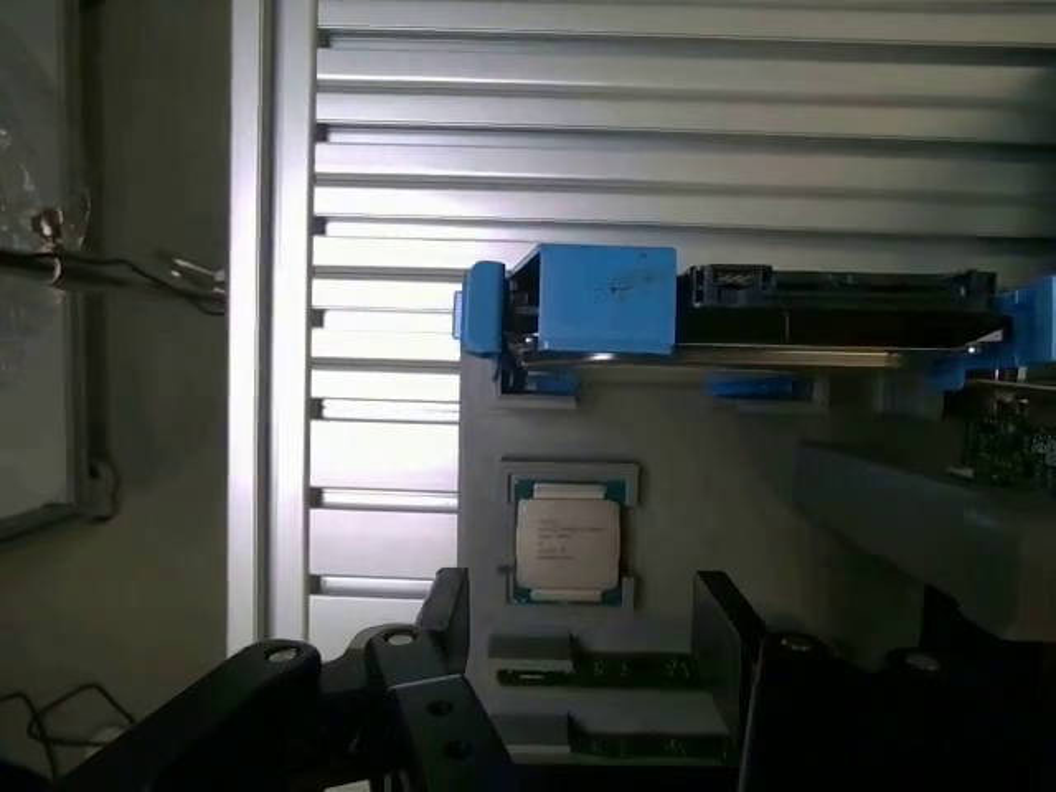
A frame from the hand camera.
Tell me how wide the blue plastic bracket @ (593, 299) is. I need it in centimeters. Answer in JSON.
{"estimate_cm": 2.5}
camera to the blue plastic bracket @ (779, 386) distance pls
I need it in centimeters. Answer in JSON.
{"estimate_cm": 25.0}
